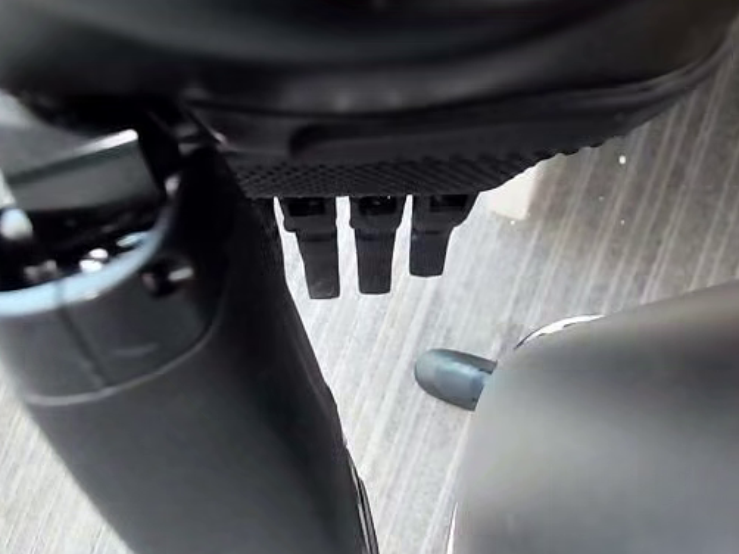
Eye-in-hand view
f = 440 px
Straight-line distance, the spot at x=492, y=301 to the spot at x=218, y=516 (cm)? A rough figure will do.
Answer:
59
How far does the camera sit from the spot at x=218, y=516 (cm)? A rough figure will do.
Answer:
7
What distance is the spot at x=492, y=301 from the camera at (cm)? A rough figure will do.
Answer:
62
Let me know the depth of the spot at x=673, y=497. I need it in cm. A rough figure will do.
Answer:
14
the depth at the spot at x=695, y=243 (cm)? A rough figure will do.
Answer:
57
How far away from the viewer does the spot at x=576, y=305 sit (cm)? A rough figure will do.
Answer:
59
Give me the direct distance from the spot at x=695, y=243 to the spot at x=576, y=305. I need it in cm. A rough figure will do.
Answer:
16
